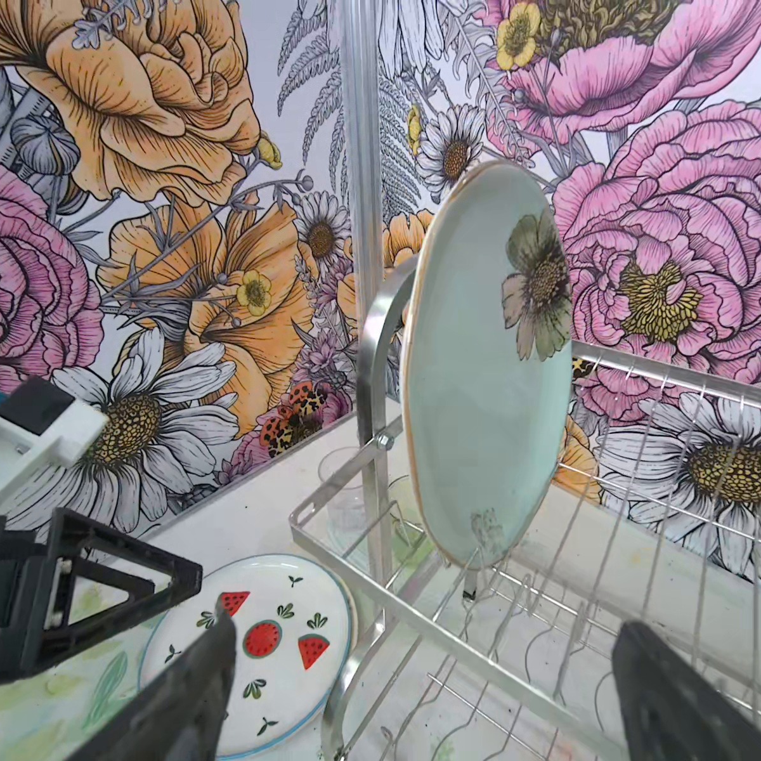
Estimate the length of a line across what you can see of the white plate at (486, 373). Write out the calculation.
True size ≈ 18.5 cm
Edge pixels: (486, 163), (486, 564)
Size in pixels = 564 - 163 = 401 px
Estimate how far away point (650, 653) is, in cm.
7.9
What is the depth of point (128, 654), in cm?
46.6
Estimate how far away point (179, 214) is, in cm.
54.1
